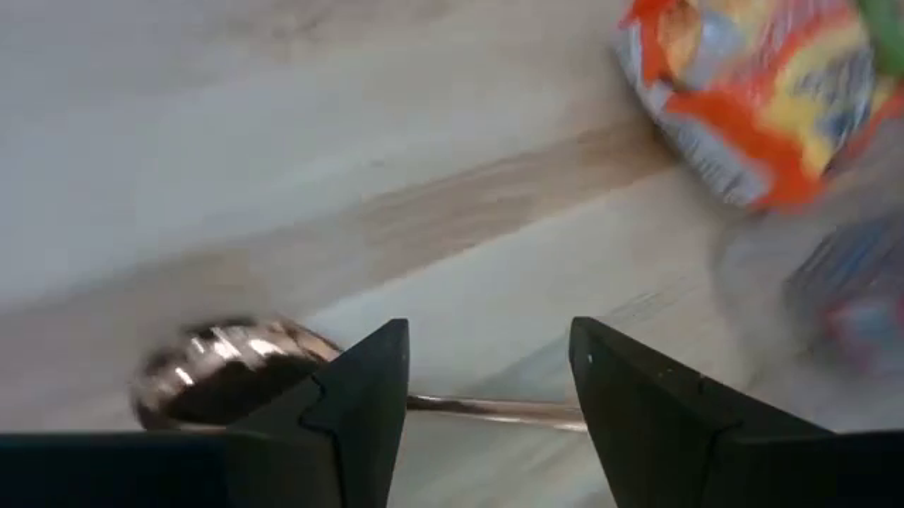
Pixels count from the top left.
In the gripper's camera frame, the direction toward the slim rod-like handle is down.
Horizontally, the slim rod-like handle is offset from the gripper to the right.
